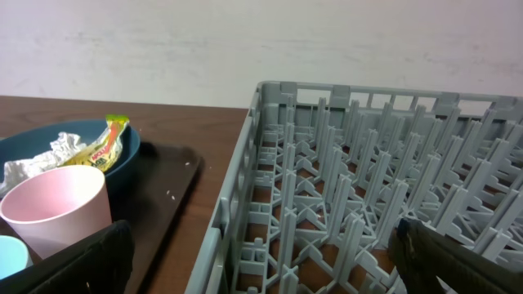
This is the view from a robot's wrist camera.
Q1. If a spotlight crossed the photo starting at the right edge, would it light the pink cup seen at (66, 220) before or after lighting the centre?
A1. after

Q2. A rangefinder aimed at the light blue cup seen at (15, 258) accidentally measured the white tissue seen at (20, 170) instead. Is the resulting reading for the light blue cup seen at (15, 258) too low or too high?
A2. too high

